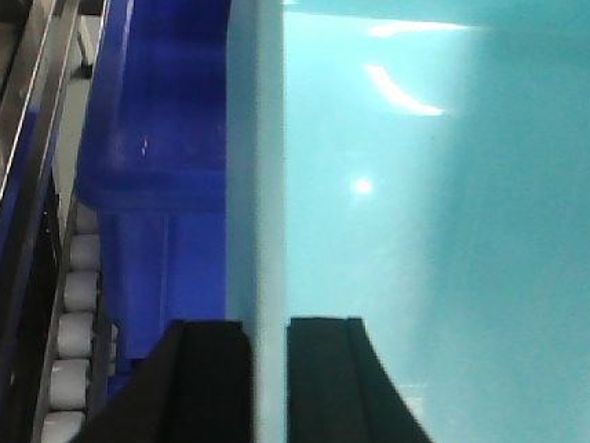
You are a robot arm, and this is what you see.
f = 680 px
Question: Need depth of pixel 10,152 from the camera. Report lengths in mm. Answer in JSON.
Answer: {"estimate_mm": 554}

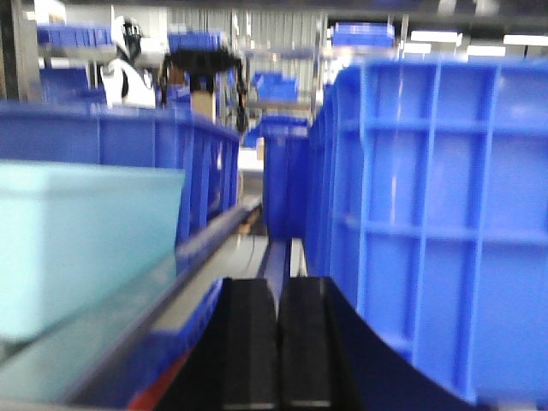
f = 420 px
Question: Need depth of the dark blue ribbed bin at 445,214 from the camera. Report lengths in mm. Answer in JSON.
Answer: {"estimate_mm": 207}

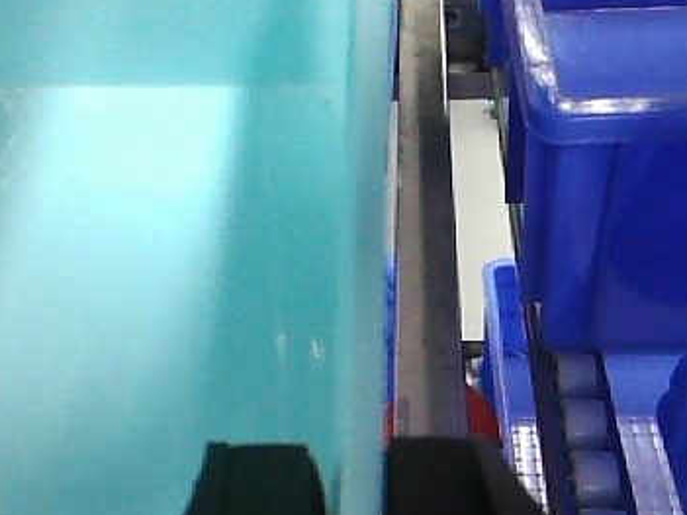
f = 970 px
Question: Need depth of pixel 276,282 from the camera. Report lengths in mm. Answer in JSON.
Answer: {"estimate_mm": 240}

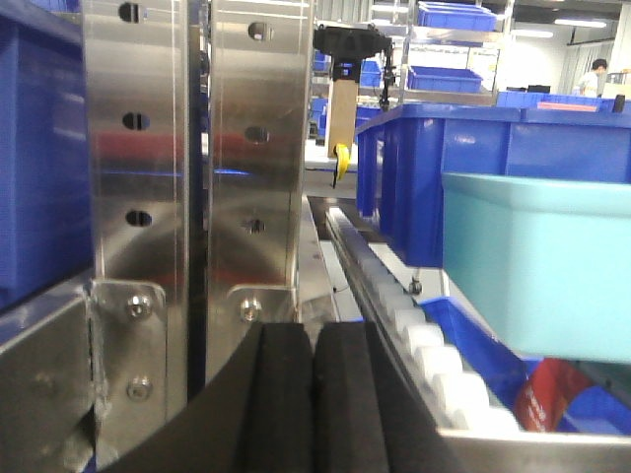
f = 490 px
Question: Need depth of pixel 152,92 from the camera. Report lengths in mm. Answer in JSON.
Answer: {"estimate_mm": 242}

